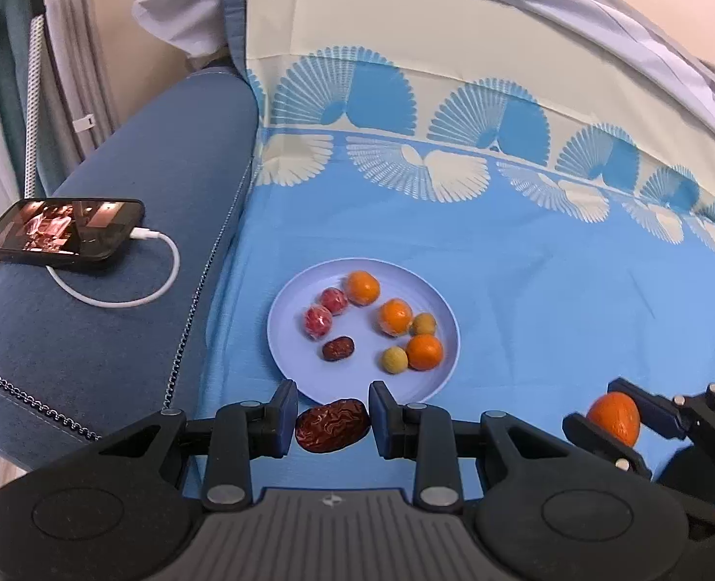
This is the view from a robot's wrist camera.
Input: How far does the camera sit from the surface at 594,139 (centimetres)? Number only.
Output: 63.6
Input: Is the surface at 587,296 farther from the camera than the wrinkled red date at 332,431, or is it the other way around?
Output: surface at 587,296
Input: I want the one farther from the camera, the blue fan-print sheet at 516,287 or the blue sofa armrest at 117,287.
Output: blue fan-print sheet
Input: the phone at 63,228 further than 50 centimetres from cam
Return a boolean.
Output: False
